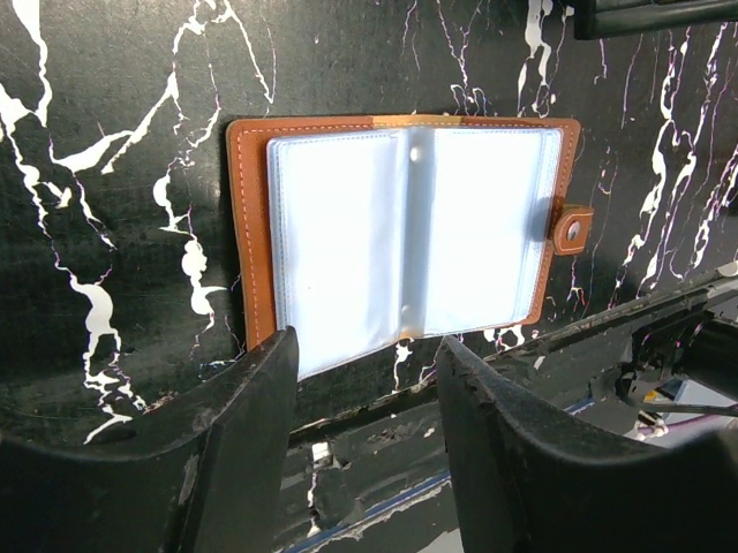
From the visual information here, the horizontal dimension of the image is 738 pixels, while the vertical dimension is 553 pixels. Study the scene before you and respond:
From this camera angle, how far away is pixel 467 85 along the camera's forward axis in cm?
21.6

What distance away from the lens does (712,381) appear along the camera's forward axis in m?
0.434

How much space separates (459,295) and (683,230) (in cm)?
26.3

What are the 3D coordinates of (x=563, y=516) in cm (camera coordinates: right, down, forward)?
(2.1, 2.6, 5.3)

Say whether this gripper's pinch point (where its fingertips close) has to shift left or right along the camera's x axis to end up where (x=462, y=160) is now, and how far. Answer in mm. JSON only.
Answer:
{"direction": "right", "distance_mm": 40}

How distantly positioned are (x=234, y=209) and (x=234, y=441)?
10.3 cm

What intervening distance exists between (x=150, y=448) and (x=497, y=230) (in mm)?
189

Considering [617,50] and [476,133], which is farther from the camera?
[617,50]

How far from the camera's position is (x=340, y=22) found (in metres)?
0.175

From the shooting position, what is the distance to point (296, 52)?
169mm

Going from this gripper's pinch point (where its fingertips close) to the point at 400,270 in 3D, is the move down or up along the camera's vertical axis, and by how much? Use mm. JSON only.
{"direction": "up", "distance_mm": 22}

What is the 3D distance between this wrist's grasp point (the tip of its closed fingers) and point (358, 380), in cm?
9.7

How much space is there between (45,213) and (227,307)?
67 mm

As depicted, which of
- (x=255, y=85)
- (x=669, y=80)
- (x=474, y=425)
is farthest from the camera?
(x=669, y=80)

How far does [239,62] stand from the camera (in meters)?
0.160

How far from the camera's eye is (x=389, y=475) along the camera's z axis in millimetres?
283

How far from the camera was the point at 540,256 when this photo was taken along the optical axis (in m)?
0.241

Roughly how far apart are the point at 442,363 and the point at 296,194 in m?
0.081

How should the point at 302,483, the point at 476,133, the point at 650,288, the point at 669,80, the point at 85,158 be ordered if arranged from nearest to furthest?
the point at 85,158 → the point at 476,133 → the point at 302,483 → the point at 669,80 → the point at 650,288

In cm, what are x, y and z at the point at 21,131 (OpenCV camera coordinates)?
(-9.4, -3.9, 13.4)

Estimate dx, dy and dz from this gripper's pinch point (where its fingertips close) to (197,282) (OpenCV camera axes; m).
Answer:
(-0.059, -0.017, 0.028)

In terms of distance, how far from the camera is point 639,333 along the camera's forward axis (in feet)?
1.330

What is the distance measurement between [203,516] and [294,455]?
180 millimetres

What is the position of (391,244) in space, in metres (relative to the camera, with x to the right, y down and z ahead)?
(0.009, -0.013, 0.209)

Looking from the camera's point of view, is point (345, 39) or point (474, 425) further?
point (345, 39)

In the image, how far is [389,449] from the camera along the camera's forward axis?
276mm

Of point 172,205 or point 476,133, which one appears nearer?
point 172,205
